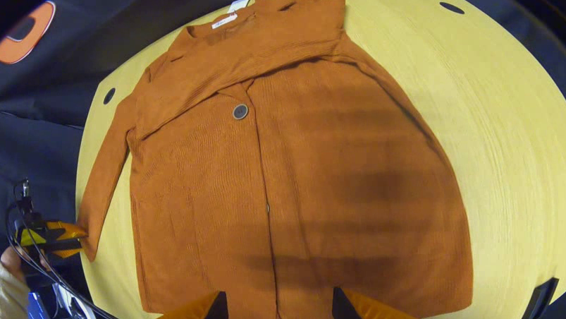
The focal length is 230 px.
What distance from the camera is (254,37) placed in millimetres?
312

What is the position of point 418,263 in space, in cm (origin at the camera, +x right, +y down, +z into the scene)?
(13.4, 10.7, 16.9)

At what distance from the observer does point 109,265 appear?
0.320 m

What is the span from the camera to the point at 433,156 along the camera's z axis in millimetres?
196

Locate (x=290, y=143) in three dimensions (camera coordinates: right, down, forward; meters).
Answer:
(0.009, -0.020, 0.248)

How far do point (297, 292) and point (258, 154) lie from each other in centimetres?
17.5

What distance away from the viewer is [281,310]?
194 millimetres

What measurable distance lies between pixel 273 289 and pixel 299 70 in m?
0.298

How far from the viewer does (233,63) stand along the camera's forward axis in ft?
0.981

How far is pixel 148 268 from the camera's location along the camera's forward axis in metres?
0.271

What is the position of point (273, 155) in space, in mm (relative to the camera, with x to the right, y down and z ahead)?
(-11, -5, 249)

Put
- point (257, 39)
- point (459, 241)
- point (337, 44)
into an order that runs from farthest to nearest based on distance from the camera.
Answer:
point (257, 39) → point (337, 44) → point (459, 241)

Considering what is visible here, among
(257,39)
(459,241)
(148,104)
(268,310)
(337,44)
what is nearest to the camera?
(459,241)

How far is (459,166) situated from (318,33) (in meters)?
0.258

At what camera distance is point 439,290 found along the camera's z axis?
150 mm

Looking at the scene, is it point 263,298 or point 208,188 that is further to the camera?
point 208,188

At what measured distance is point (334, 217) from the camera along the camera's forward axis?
0.694 ft

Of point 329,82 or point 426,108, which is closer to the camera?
point 426,108

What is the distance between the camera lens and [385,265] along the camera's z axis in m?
0.180

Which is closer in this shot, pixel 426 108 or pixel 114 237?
pixel 426 108

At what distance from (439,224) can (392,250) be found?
2.21 inches

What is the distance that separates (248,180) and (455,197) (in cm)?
22.3

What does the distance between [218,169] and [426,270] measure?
0.264 metres
